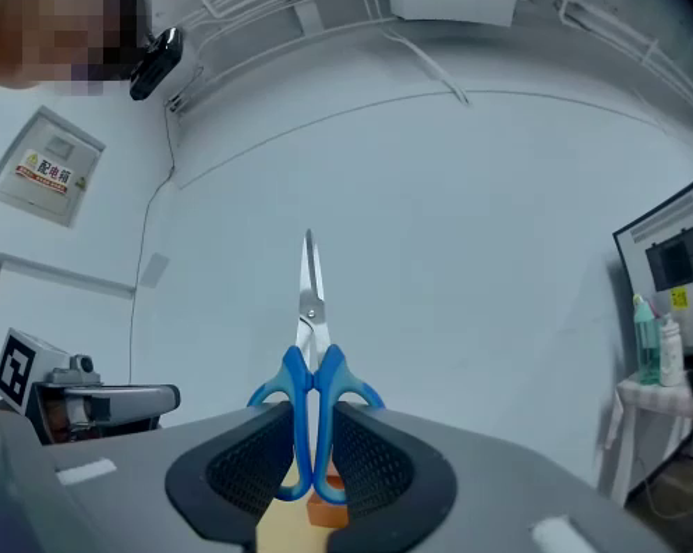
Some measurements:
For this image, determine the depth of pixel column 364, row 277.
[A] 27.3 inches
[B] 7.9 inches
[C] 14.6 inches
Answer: [A] 27.3 inches
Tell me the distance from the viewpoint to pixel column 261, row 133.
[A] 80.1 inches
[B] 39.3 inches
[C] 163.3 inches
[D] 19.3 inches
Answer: [B] 39.3 inches
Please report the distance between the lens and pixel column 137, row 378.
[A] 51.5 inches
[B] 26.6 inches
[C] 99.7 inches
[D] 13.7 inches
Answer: [B] 26.6 inches
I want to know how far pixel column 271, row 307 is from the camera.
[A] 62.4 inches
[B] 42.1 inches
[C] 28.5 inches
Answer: [C] 28.5 inches
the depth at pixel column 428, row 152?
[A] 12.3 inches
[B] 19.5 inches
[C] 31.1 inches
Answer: [C] 31.1 inches
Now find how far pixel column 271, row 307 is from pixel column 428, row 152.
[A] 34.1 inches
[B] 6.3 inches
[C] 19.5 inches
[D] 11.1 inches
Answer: [A] 34.1 inches
